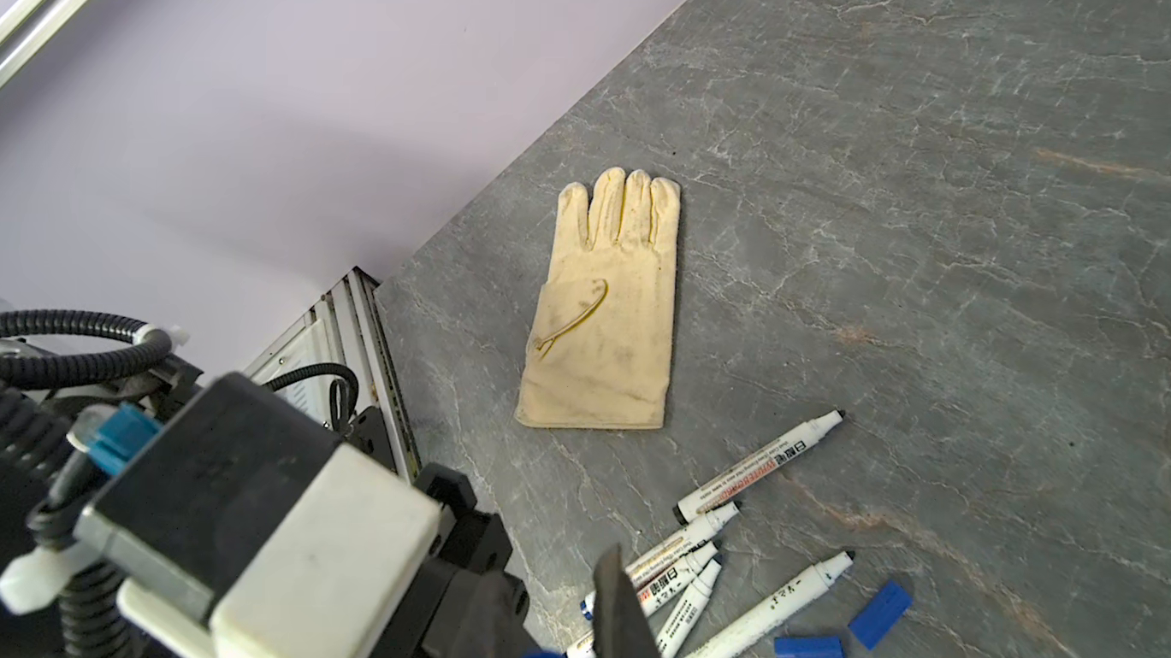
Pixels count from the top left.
**After swapping the positions of the blue pen cap near <800, 651> and the cream glove in an editor, which side of the cream glove is the blue pen cap near <800, 651> on, left or right?**
left

**To help a person at the camera spot the blue pen cap near <800, 651>, should I tell them it's left or right of the cream glove?**
right

**Rebuilding this photo as paper cutout layers, should the blue pen cap near <800, 651> be placed behind the cream glove?**
no

**At a constant speed, which of the cream glove or the blue pen cap near <800, 651> would the camera reach sooner if heading straight for it?**
the blue pen cap

